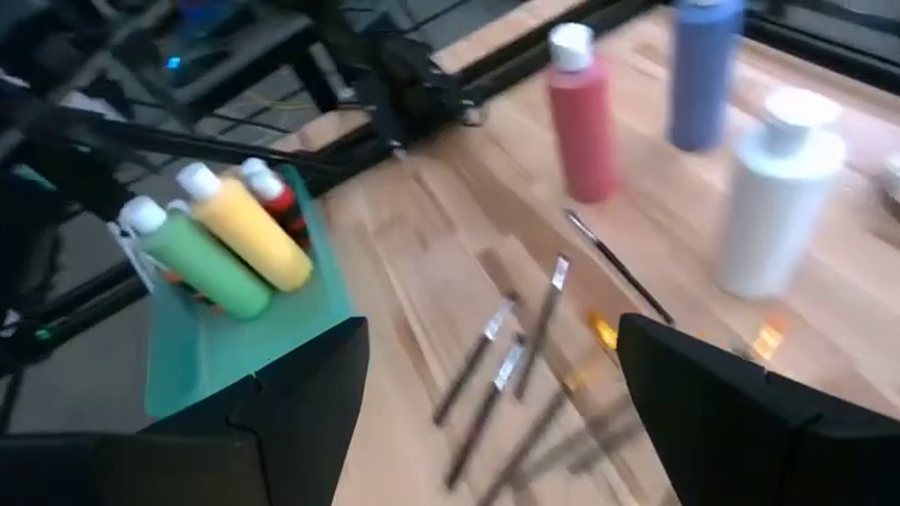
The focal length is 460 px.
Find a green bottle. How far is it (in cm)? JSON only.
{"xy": [176, 241], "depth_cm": 41.0}
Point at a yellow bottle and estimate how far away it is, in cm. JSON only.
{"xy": [227, 208], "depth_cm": 41.3}
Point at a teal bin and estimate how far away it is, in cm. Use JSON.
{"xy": [211, 349], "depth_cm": 49.4}
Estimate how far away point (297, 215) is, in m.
0.512
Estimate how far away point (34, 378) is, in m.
1.885
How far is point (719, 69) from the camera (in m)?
0.380
